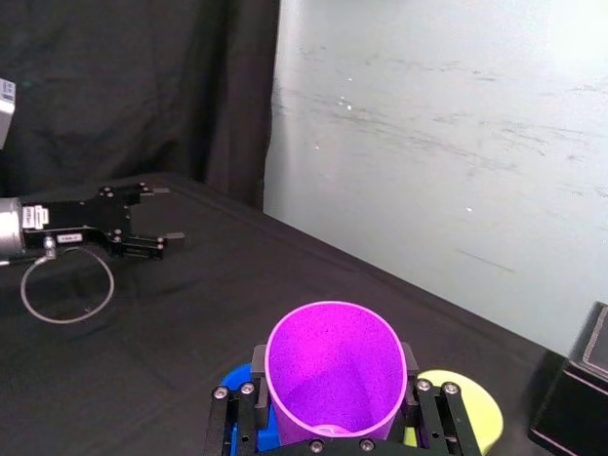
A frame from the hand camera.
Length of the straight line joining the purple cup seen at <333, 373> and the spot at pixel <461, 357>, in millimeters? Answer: 305
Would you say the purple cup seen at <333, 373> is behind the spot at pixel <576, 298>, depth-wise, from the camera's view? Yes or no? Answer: No.
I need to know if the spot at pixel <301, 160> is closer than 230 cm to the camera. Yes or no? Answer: Yes.
